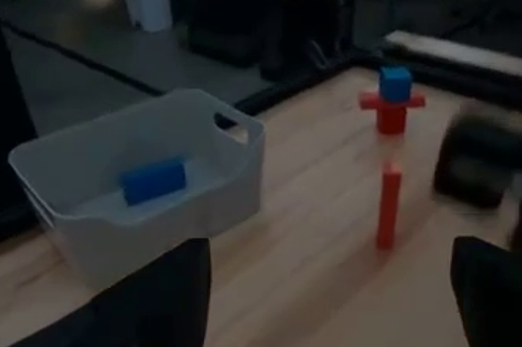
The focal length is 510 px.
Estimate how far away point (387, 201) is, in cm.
41.9
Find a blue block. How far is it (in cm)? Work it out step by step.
Position in the image: (155, 179)
Edges: (124, 190), (184, 170)
Size in the image = √((184 - 124)² + (190 - 170)²) = 63 px
Physical size ≈ 6.1 cm
Distance from the camera = focal length · physical size / size in the image = 510 · 6.1 / 63 = 49.4 cm
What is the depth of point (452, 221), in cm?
47.1
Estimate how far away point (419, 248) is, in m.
0.44
